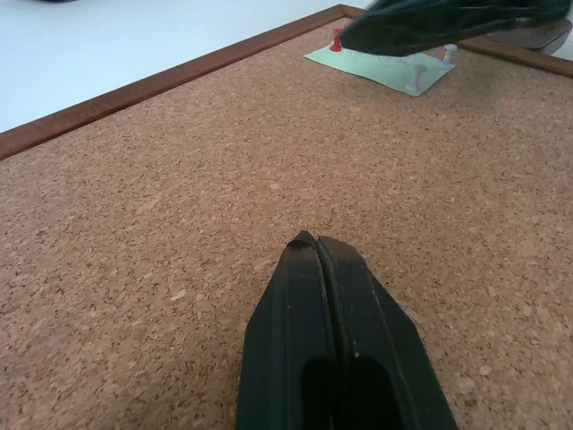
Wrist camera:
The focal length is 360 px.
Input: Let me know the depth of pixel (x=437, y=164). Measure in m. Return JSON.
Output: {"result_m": 0.141}
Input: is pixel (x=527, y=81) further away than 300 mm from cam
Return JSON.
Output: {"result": false}
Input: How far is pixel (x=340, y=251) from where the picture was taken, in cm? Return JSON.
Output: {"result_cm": 8.9}
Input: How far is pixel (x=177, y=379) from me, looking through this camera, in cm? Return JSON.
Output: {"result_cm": 8.5}
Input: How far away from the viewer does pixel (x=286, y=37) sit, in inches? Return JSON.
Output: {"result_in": 9.3}
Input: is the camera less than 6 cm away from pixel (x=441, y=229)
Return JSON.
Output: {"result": false}
